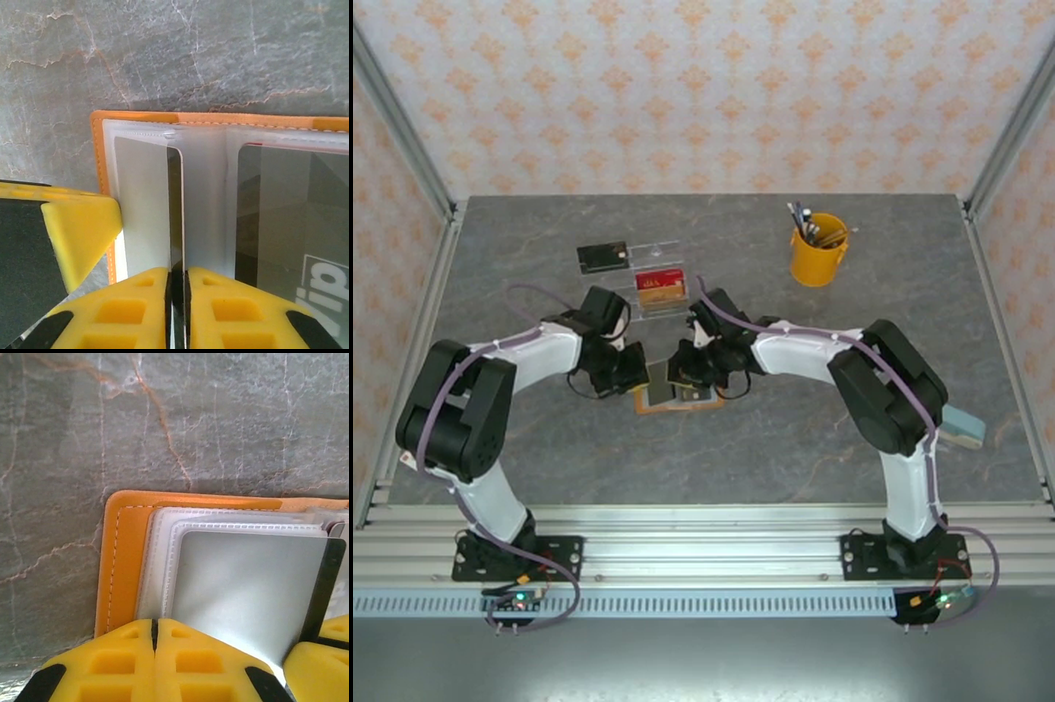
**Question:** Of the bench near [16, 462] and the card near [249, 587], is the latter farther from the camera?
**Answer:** yep

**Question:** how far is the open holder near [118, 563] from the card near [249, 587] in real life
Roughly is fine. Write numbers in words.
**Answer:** forty-five millimetres

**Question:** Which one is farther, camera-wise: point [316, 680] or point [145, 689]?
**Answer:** point [316, 680]

